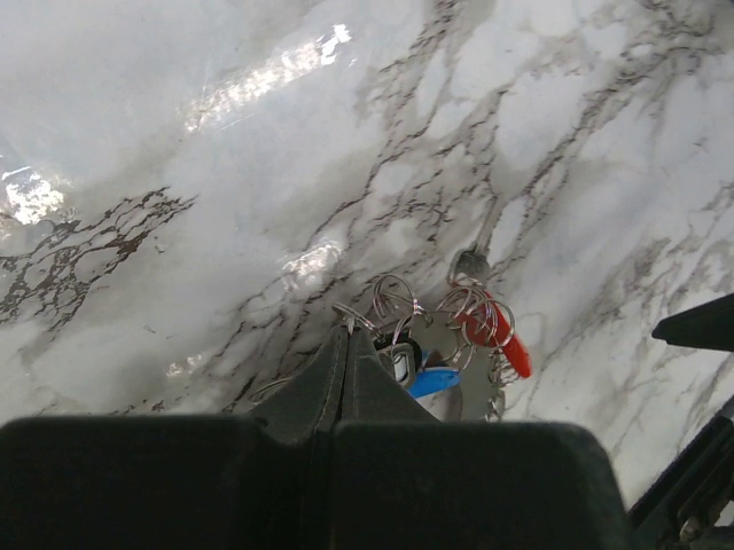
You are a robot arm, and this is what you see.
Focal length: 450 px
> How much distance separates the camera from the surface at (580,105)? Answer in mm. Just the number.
239
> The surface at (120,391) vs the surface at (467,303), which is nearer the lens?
surface at (120,391)
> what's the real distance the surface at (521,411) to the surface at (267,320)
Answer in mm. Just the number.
173
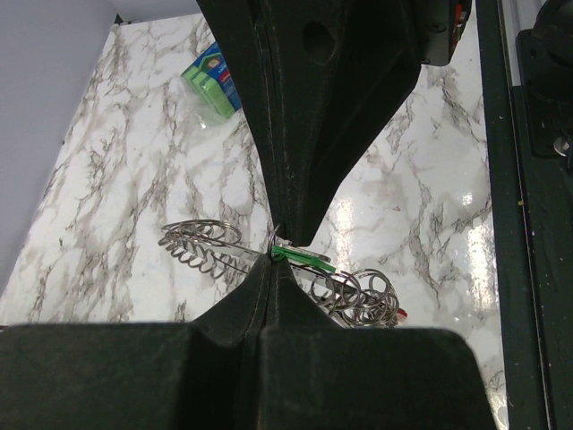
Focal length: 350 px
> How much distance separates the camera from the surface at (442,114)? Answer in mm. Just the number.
475
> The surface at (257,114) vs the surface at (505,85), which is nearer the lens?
surface at (257,114)
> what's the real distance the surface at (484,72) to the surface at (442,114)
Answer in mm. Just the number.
92
